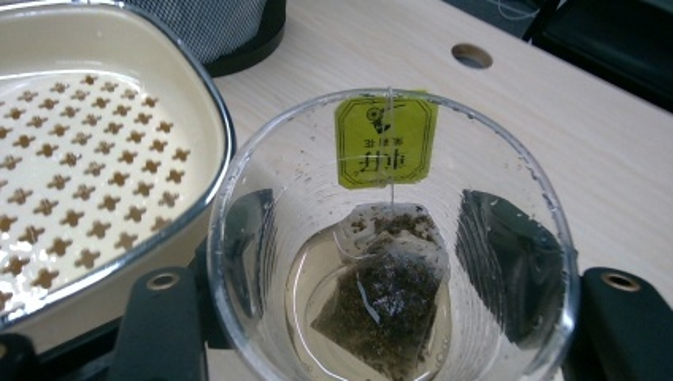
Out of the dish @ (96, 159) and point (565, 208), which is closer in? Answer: Pretty sure it's the dish @ (96, 159).
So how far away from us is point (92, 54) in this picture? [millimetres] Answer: Approximately 165 millimetres.
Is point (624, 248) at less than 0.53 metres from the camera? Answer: Yes
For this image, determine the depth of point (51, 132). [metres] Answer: Roughly 0.14 metres.
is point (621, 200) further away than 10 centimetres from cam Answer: Yes
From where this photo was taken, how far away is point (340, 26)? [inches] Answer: Roughly 16 inches.
